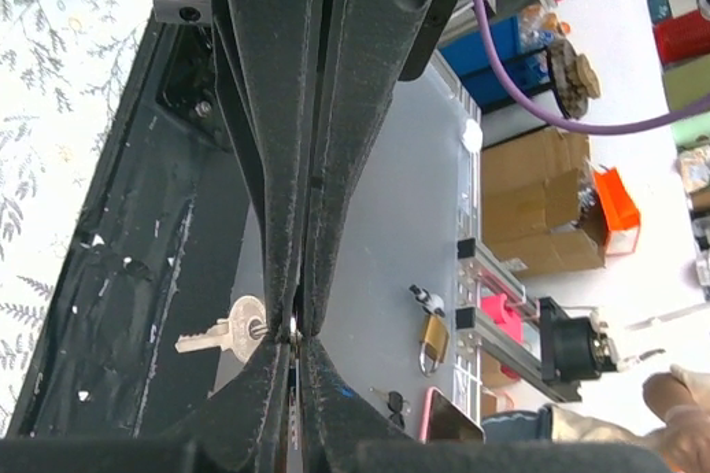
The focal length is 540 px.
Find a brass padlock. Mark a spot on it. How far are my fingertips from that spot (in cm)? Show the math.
Where the fingertips would meet: pixel (294, 344), depth ≈ 14.9 cm
Brass padlock: pixel (436, 335), depth ≈ 65.3 cm
Ahead = object depth - fingertip depth = 65.3 - 14.9 = 50.4 cm
Right of the fingertips ≈ 16.8 cm
Down from the fingertips ≈ 5.0 cm
Straight-line distance = √(ahead² + right² + down²) = √(50.4² + 16.8² + 5.0²) = 53.4 cm
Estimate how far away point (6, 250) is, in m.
0.30
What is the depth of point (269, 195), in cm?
11.5
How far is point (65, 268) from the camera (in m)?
0.33
